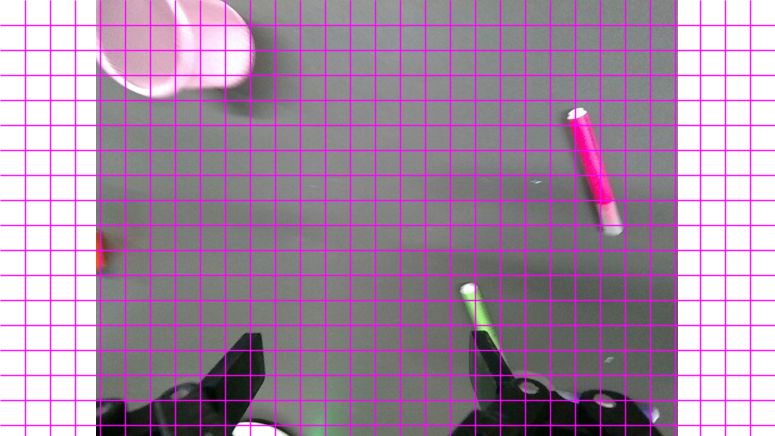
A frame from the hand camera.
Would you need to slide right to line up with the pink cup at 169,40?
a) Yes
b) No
b) No
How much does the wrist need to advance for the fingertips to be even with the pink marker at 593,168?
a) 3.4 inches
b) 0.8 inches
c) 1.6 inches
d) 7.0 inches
d) 7.0 inches
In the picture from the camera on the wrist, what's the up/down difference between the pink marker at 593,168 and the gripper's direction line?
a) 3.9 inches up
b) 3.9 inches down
a) 3.9 inches up
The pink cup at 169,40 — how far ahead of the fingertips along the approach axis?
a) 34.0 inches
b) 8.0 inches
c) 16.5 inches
b) 8.0 inches
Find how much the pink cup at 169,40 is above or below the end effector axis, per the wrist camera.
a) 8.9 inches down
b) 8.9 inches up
b) 8.9 inches up
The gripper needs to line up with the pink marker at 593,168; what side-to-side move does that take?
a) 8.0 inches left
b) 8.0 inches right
b) 8.0 inches right
